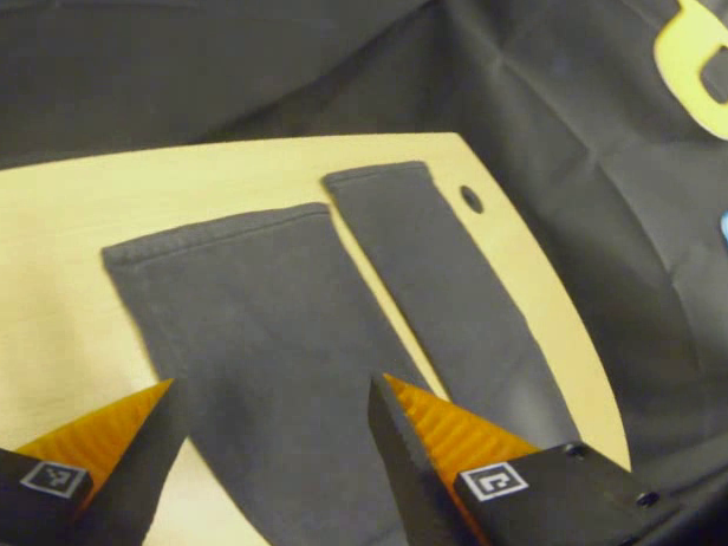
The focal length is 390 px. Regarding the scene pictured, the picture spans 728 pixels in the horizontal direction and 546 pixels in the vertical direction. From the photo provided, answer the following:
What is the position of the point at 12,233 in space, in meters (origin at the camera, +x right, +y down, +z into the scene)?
(-0.274, -0.024, 0.199)

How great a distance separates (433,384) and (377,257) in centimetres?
18.3

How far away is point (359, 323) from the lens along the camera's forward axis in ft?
1.255

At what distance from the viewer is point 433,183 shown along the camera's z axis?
62.2 centimetres

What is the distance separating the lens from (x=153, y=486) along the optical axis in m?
0.091

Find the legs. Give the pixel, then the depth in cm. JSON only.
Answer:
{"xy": [284, 349], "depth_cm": 31.8}

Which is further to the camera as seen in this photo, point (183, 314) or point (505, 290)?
point (505, 290)

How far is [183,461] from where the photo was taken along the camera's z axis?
0.222 metres

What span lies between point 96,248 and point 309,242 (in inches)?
8.36

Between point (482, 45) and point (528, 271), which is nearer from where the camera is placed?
point (528, 271)

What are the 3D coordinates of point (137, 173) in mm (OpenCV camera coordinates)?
(-214, -105, 299)

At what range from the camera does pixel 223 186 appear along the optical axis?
358 millimetres

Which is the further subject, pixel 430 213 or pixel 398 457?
pixel 430 213

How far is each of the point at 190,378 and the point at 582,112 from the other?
1.034 metres

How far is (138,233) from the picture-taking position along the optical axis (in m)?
0.276

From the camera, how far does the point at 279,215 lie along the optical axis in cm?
38.0

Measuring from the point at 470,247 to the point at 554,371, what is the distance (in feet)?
0.974

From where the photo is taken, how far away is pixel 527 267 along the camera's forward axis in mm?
702
